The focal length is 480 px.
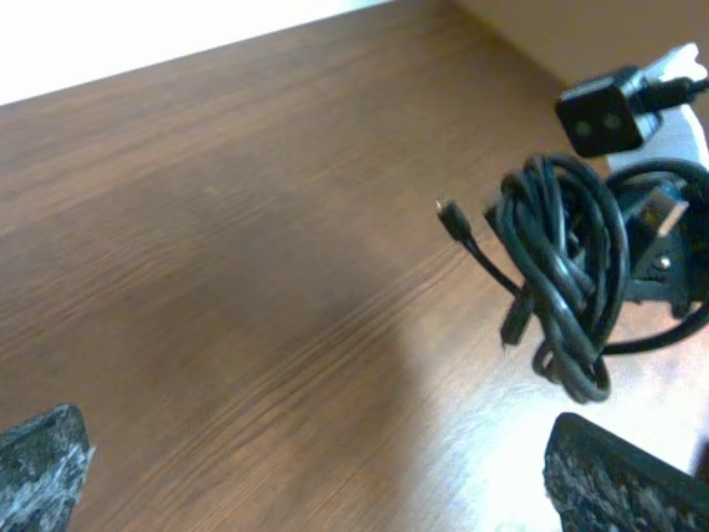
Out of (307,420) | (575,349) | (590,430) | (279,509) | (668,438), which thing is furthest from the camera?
(668,438)

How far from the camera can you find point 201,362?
385 mm

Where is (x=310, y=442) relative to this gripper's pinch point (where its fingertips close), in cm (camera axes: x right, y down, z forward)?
(-2.8, 10.7, 28.5)

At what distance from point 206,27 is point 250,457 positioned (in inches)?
20.00

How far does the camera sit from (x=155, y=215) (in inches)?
17.64

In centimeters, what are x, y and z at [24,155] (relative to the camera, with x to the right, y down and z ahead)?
(-31.4, -10.5, 43.5)

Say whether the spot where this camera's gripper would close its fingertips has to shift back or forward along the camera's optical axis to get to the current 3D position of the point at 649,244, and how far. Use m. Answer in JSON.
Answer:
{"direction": "forward", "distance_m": 0.161}

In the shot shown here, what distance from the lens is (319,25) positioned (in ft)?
2.387

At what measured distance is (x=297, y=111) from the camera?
0.599 metres

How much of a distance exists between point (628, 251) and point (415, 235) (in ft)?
0.982

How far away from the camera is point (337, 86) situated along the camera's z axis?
655mm

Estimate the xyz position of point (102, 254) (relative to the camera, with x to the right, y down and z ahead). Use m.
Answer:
(-0.222, -0.010, 0.408)

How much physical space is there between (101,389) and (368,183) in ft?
1.167

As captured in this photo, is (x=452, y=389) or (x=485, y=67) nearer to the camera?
(x=452, y=389)

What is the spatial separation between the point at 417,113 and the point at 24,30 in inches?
18.57

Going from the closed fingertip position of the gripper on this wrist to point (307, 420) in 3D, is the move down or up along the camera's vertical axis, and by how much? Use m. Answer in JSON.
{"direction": "down", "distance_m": 0.092}

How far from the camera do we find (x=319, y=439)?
384 mm

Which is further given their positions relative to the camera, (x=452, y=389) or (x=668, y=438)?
(x=668, y=438)

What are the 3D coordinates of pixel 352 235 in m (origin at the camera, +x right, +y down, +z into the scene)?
(-0.003, -0.032, 0.515)

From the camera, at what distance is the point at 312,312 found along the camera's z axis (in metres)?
0.446

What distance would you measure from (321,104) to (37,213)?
0.361 metres

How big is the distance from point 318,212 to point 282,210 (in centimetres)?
3.9

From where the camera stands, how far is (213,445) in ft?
1.162

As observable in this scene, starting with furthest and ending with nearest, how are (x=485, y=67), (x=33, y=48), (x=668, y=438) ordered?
(x=485, y=67) > (x=668, y=438) > (x=33, y=48)

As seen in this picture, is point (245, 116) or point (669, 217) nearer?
point (669, 217)

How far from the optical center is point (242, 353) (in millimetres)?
402

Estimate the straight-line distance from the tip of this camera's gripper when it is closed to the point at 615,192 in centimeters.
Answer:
24.2
